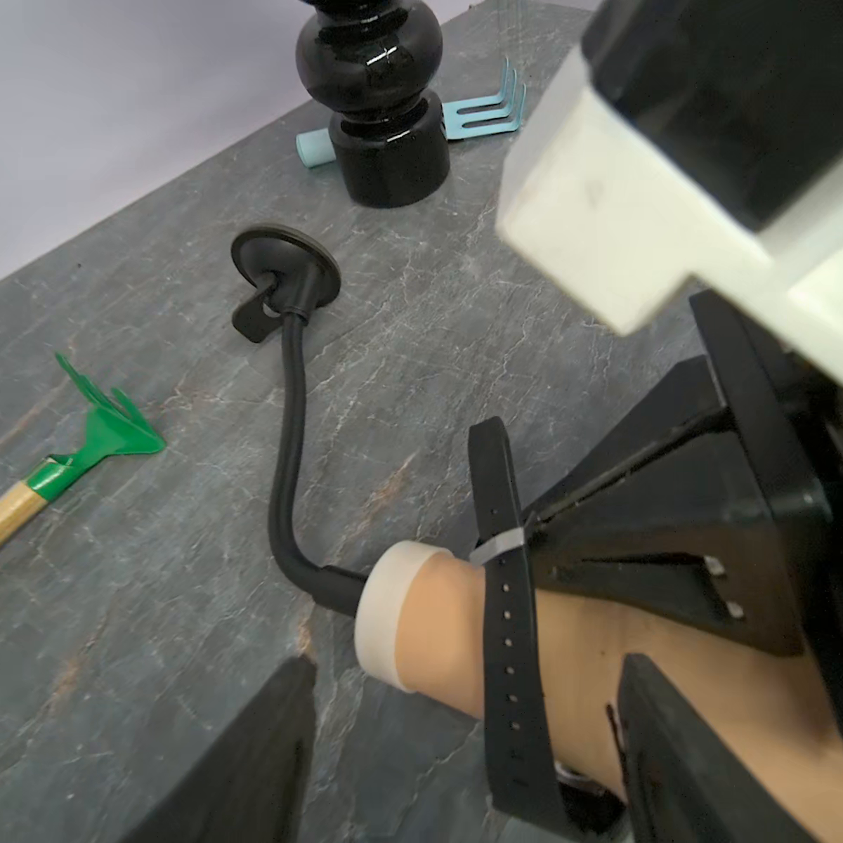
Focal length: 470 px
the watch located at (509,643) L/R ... right
